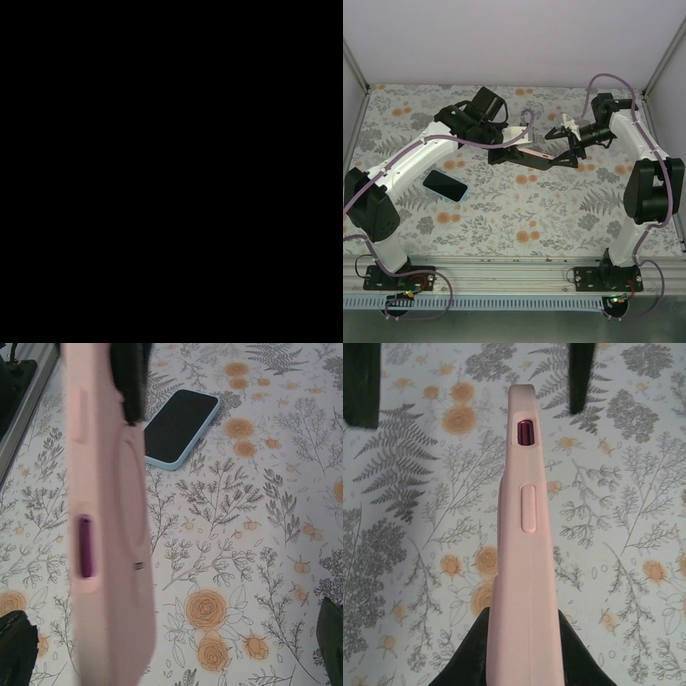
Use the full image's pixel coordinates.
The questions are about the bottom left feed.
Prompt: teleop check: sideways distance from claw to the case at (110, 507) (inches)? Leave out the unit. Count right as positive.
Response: -0.9

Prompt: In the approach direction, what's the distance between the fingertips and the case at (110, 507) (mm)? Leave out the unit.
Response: 18

